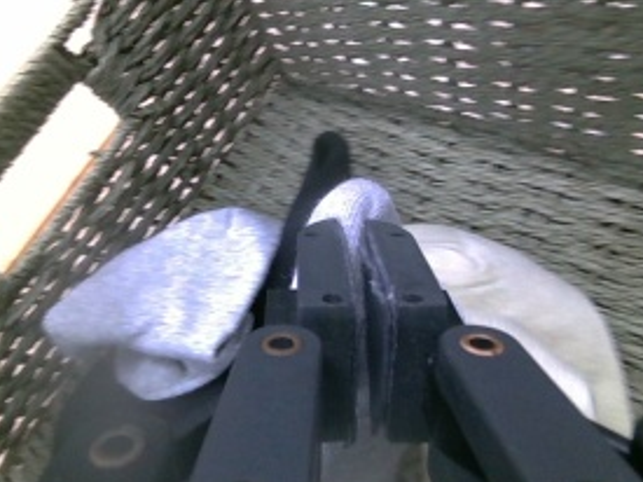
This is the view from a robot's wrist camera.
**Question:** Ranking the surface at 216,47 and the surface at 120,324 by distance from the camera, which comes out farther?
**Answer:** The surface at 216,47 is farther.

**Question:** For my depth test, please say which of the surface at 396,253 and the surface at 398,162 is the farther object.
**Answer:** It's the surface at 398,162.

**Question:** Please tell me the depth of the surface at 344,62 as seen from the camera.
**Answer:** 247 mm, roughly.

**Question:** Distance, the surface at 398,162 to the surface at 216,47?
**Answer:** Around 103 mm, point to point.

**Question:** Depth of the surface at 206,141 from the viewer?
**Answer:** Estimated at 257 mm.

**Question:** What distance separates the surface at 225,122 from the camera?
**Answer:** 264 mm, roughly.

**Question:** If you measured straight from the surface at 344,62 to the surface at 396,253 with a ruler, what would you get?
**Answer:** They're about 177 mm apart.

